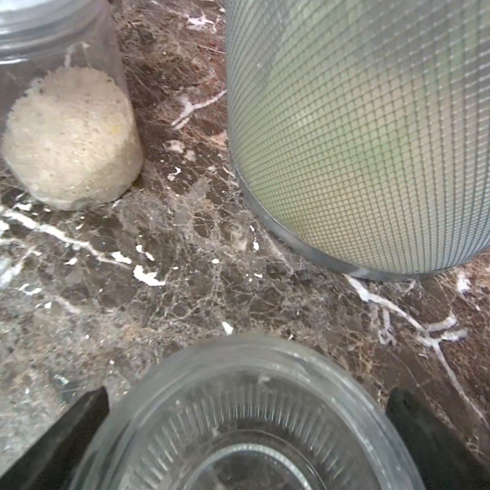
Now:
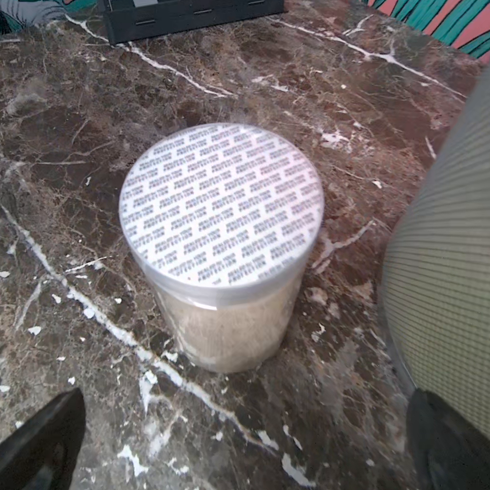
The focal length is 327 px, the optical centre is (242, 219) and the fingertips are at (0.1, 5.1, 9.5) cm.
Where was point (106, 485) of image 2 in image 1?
out of view
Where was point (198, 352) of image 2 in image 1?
[47, 192]
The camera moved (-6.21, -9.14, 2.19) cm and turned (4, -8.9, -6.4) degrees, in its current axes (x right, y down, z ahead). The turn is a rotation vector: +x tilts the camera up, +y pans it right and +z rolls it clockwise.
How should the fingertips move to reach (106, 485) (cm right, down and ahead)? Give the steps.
Match in image 1: out of view, so can't triangulate
Estimated depth ~ 18.1 cm
Right of the camera ~ -7.5 cm
Down from the camera ~ 13.7 cm
From the fingertips = (right, down, depth) - fingertips = (-7.5, 13.7, 18.1) - (0.1, 5.1, 9.5) = (-7.6, 8.6, 8.6) cm
Between the fingers? no
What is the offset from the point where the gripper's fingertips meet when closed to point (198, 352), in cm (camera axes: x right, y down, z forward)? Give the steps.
Match in image 1: (47, 192)
Lens distortion: small
With the camera's turn undone = (47, 192) rotated by (-4, 8.9, 6.4) degrees = (114, 199)
Shift in y = 199 - 352 = -153 px
Pixels from centre = 199 - 219 = -20 px
Depth = (focal length * move down - pixels from centre * move ahead) / shift = (327 * (-9.14) - (-20) * 2.19) / (-153) = (-2988.78 - (-43.8)) / (-153) = -2944.98 / (-153) = 19.2 cm
Right of the camera ~ -2.6 cm
Down from the camera ~ 7.3 cm
From the fingertips = (right, down, depth) - fingertips = (-2.6, 7.3, 19.2) - (0.1, 5.1, 9.5) = (-2.7, 2.2, 9.7) cm
Between the fingers? no
